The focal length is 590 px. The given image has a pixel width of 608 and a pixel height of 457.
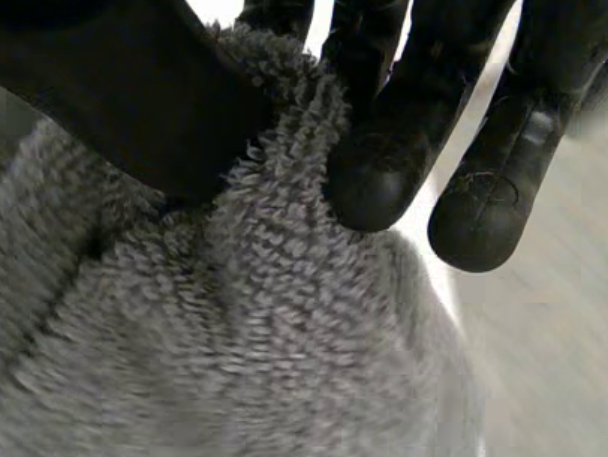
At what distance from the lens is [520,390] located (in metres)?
0.659

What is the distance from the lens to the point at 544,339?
673mm

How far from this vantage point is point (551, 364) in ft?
2.148

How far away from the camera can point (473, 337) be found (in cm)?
71.6

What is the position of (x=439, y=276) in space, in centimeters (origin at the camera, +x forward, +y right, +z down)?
(71.8, 16.4, 5.9)

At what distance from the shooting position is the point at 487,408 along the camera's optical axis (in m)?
0.666

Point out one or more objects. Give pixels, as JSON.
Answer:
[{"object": "towel", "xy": [189, 445]}]

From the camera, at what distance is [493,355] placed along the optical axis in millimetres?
694

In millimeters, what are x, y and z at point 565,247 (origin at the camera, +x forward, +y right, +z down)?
(713, 313, 24)

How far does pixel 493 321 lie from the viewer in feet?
2.344

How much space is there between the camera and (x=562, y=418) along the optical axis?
622 millimetres
